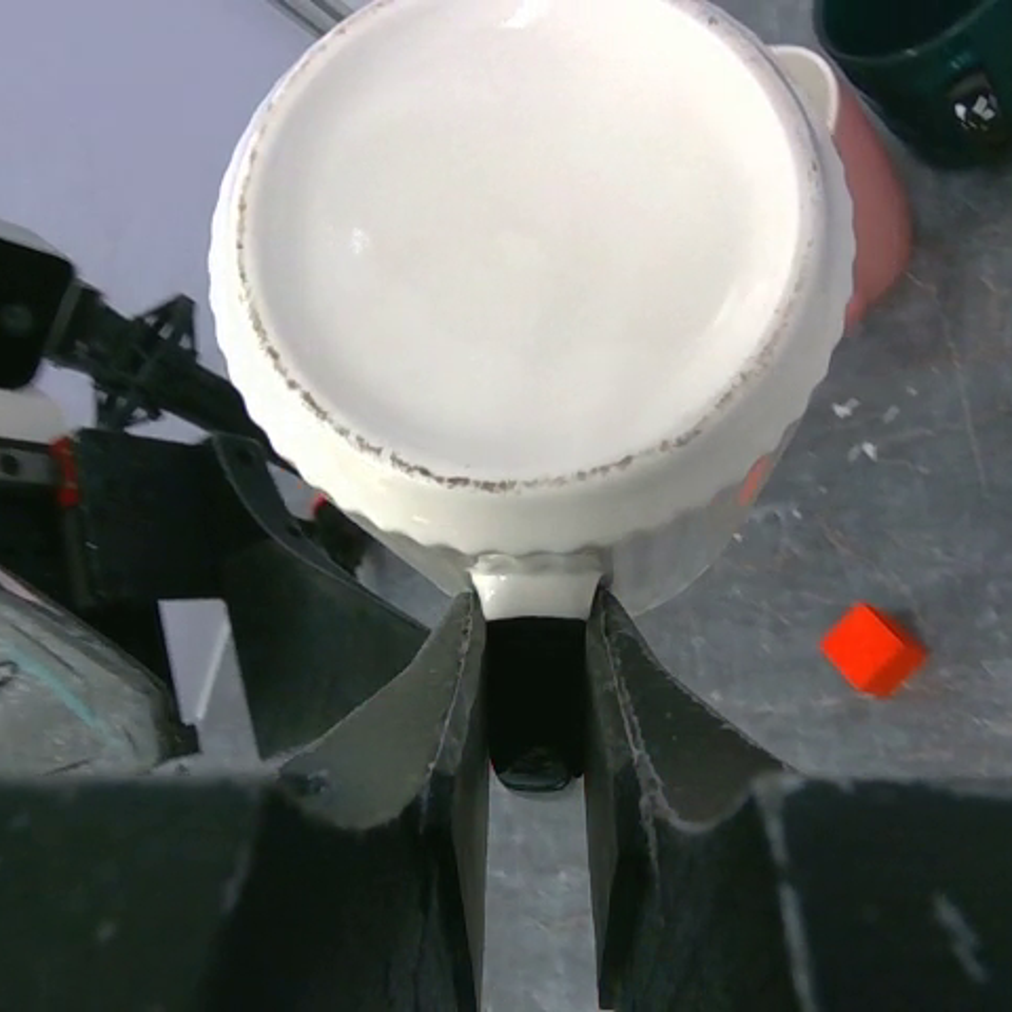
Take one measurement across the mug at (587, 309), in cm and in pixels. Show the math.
Actual span ~ 7.9 cm
Endpoints: (211, 309), (846, 309)
Span in the image = 846 - 211 = 635 px
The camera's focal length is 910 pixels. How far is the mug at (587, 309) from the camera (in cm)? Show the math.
Distance from the camera = focal length * actual span / span in the image = 910 * 7.9 / 635 = 11.3 cm
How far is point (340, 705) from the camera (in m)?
0.24
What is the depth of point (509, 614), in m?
0.12
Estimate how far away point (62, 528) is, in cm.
24.3
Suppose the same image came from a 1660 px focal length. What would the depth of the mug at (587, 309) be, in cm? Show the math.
Distance from the camera = focal length * actual span / span in the image = 1660 * 7.9 / 635 = 20.7 cm
